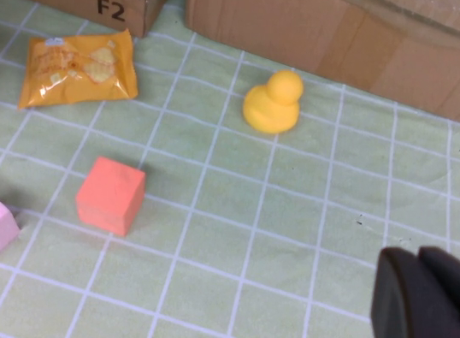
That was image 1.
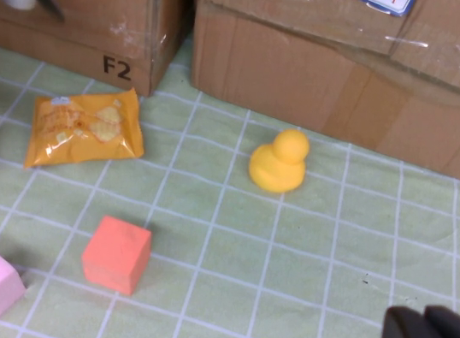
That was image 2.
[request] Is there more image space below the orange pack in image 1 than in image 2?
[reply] Yes
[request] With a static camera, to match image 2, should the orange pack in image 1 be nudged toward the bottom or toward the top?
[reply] Toward the bottom
